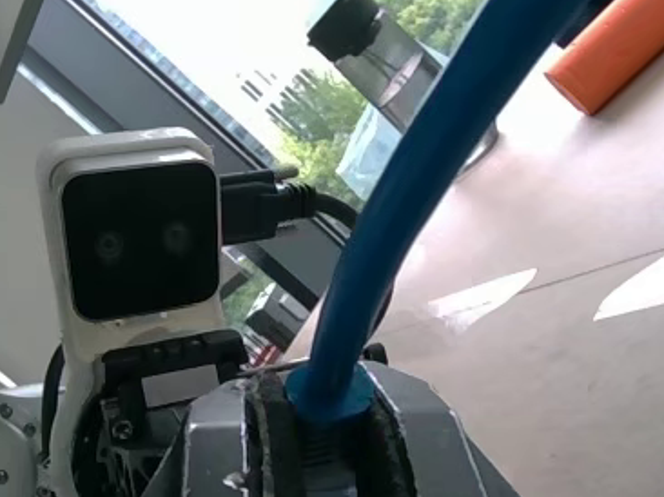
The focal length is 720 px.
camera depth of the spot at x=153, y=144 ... 0.196 m
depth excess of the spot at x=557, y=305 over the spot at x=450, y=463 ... 0.322 m
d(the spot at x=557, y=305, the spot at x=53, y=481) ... 0.279 m
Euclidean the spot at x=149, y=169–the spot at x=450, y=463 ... 0.134 m
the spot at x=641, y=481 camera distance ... 0.264 m
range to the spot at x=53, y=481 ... 0.208 m
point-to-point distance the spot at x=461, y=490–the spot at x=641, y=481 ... 0.226 m
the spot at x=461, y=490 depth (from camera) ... 0.069 m
